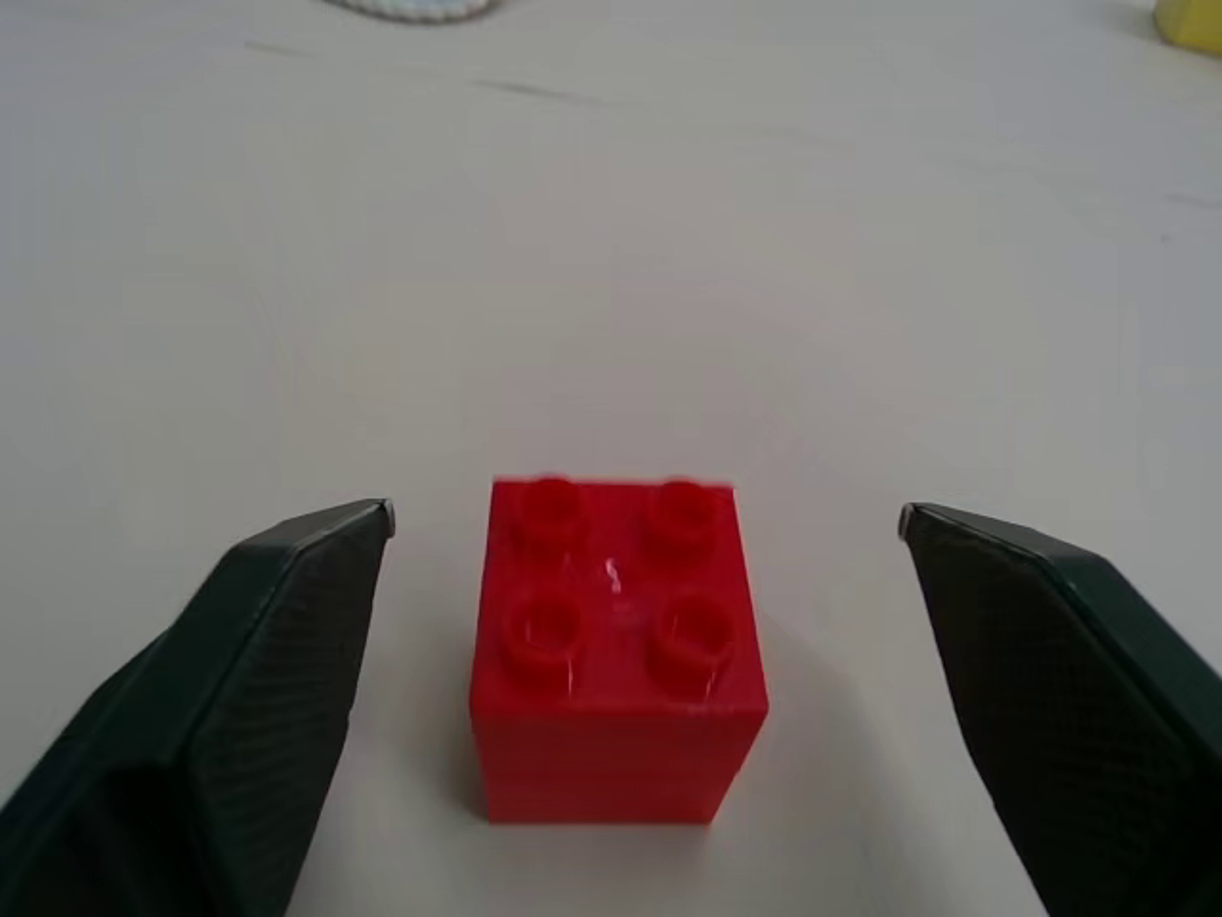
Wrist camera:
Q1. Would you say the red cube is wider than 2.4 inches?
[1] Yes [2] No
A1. 2

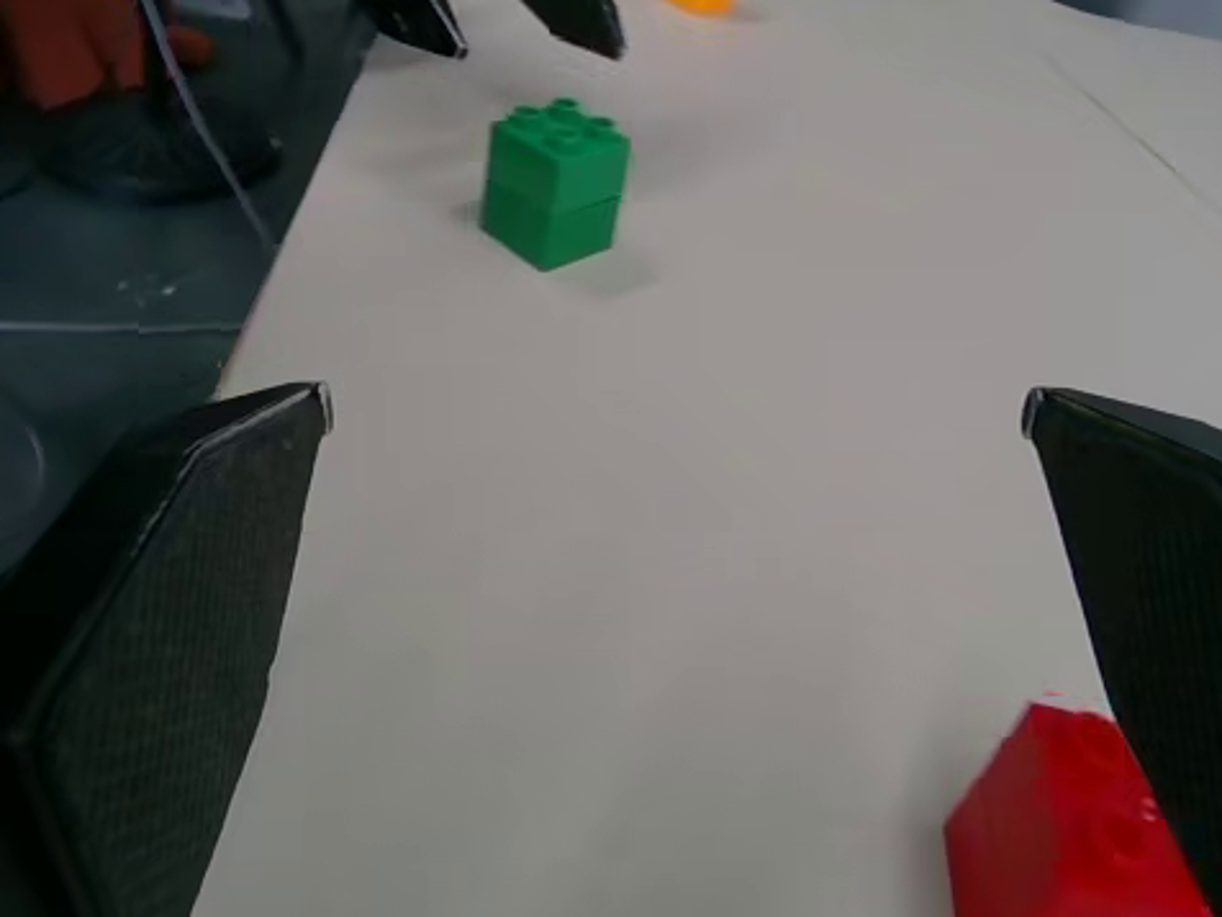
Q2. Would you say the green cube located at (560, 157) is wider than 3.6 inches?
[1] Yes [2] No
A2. 2

